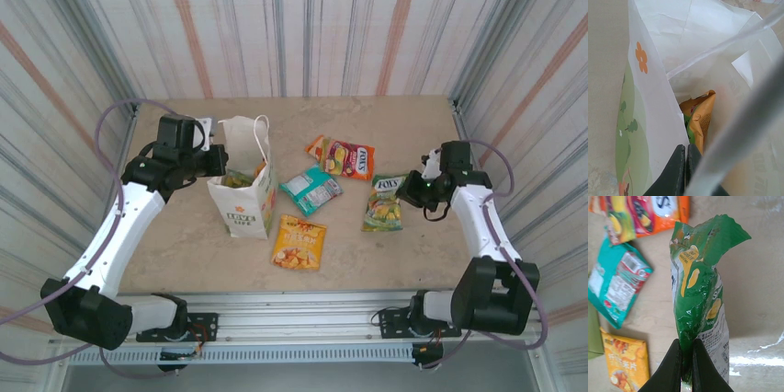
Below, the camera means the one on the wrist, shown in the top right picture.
When you look at this photo, can you tell me which of the two, the spot at pixel (685,11) or the spot at pixel (777,25), is positioned farther away from the camera that took it?
Looks like the spot at pixel (777,25).
Which one is closer up, the spot at pixel (659,18) or the spot at pixel (739,86)?
The spot at pixel (659,18) is nearer.
Give me the depth of the spot at pixel (777,51). [meters]
About 0.140m.
Say the depth of the spot at pixel (775,143). [meters]
0.154m from the camera.
please estimate depth for the spot at pixel (765,168)
[meters]
Approximately 0.162m.
